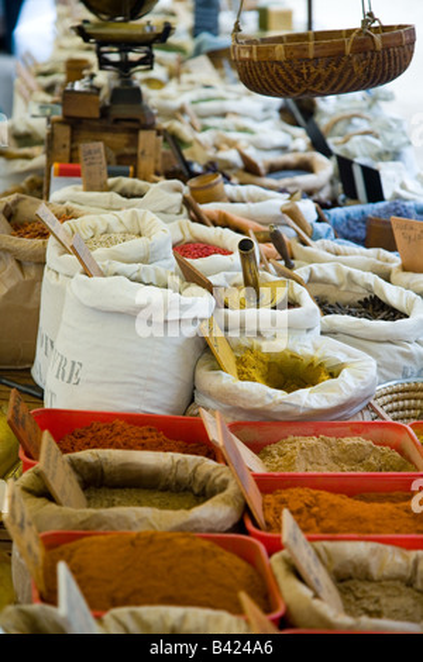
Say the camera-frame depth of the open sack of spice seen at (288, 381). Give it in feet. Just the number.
6.9

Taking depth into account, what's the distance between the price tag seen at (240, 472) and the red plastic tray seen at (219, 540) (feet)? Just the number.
0.4

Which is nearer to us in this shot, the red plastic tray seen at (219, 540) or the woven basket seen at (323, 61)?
red plastic tray

